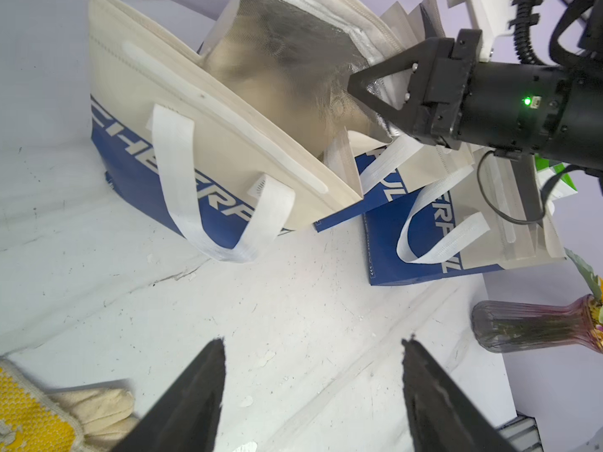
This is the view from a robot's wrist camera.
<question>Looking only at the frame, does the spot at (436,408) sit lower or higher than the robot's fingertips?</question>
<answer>lower</answer>
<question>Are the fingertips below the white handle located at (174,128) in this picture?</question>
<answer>yes</answer>
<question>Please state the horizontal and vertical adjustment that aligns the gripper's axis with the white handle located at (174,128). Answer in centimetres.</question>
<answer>left 8.3 centimetres, up 4.7 centimetres</answer>
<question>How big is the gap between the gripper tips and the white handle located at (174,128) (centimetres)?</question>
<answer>~13.9 centimetres</answer>
